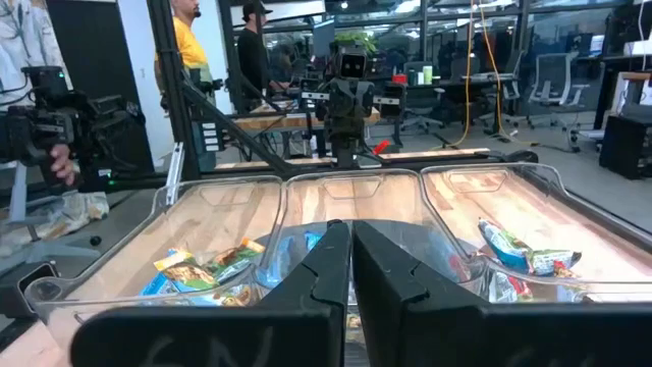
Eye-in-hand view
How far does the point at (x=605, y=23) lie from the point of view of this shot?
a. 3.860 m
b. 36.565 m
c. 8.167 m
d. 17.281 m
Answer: a
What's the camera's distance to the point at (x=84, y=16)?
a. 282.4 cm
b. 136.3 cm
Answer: a
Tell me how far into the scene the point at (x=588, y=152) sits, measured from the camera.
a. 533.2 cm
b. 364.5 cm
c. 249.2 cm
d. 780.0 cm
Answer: b
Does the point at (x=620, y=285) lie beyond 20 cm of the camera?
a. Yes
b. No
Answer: a
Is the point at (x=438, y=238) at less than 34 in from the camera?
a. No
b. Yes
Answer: b
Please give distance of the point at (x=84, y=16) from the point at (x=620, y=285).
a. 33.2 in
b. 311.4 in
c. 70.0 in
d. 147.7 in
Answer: d
